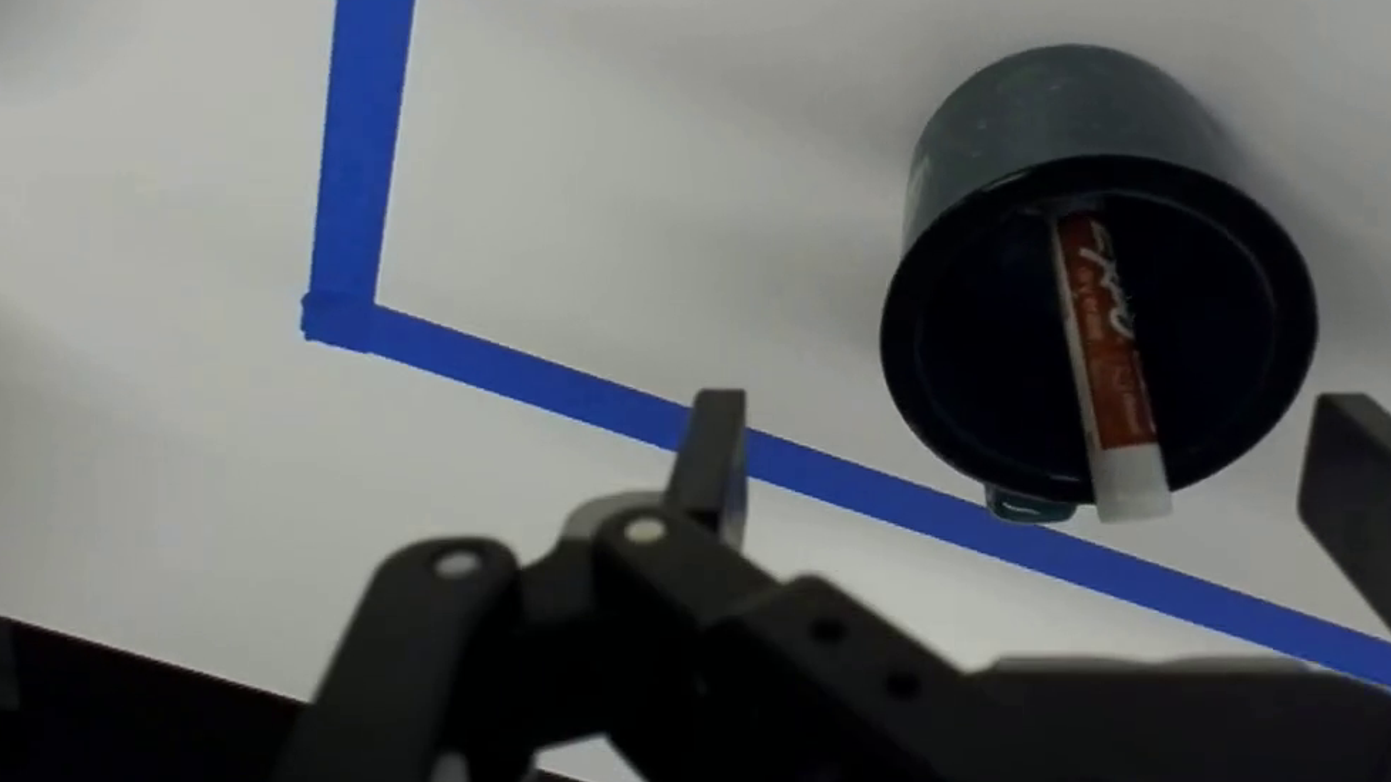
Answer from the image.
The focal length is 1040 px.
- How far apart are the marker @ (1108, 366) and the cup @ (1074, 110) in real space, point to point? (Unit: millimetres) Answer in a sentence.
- I'd say 65 mm.
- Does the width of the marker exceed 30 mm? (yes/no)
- No.
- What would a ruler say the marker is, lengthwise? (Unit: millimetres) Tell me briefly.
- 81 mm.
